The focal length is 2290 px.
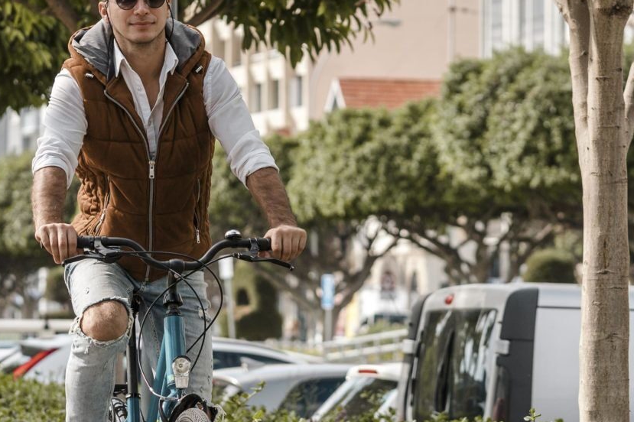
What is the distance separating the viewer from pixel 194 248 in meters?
7.02

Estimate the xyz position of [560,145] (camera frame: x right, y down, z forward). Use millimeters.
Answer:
(5802, -1553, 54453)

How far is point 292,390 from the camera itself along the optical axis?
725 inches

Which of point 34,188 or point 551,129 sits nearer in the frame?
point 34,188

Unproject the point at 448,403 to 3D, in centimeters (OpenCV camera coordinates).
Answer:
(81, 119, 1411)

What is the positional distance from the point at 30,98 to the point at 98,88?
9953 millimetres

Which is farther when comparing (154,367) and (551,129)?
(551,129)

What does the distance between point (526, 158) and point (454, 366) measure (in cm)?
4131

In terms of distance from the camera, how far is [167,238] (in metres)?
7.02

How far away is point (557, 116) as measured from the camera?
54440mm

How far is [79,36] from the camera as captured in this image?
7155 millimetres

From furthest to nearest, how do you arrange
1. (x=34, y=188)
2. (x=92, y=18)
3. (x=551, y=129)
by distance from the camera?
(x=551, y=129)
(x=92, y=18)
(x=34, y=188)

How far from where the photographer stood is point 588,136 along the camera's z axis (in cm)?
784

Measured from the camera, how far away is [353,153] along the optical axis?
204 feet

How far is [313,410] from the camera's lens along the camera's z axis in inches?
715

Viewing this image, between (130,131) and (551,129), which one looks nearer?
(130,131)

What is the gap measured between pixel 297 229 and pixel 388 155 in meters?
54.9

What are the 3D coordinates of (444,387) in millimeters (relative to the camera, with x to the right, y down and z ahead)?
(794, 1096, 14197)

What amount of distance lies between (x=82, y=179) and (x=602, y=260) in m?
1.76

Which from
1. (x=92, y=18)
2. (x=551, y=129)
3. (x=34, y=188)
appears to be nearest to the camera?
(x=34, y=188)

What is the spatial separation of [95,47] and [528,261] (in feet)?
181

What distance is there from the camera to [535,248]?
62108 millimetres

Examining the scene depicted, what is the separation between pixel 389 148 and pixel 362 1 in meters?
47.8
